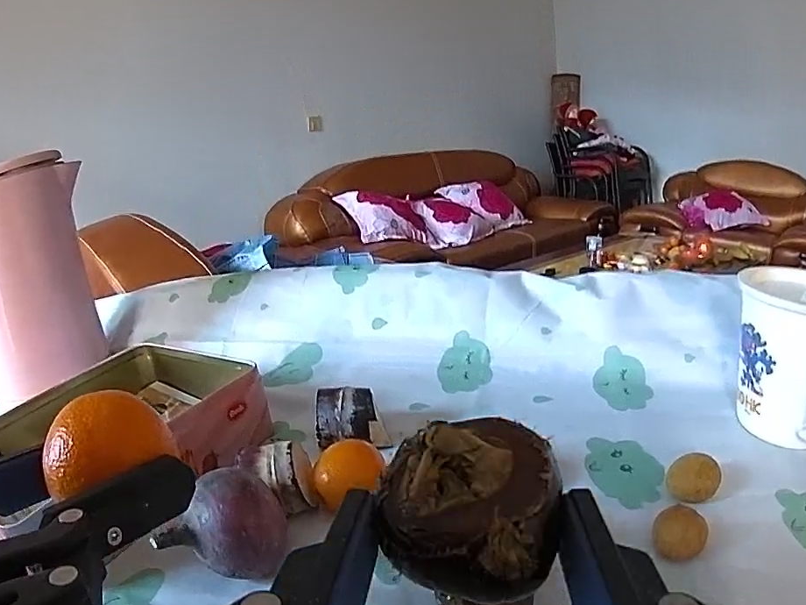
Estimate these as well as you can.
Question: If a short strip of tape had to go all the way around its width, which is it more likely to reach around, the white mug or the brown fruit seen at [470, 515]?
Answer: the brown fruit

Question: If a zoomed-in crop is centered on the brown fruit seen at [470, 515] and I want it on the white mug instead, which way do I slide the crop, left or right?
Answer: right

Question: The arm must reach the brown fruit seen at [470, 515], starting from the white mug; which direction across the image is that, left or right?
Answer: left

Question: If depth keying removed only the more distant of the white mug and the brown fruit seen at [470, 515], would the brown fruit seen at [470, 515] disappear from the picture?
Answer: no

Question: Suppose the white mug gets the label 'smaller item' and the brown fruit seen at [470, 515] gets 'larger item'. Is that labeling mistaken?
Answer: yes

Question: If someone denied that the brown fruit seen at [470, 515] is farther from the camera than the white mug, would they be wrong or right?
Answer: right

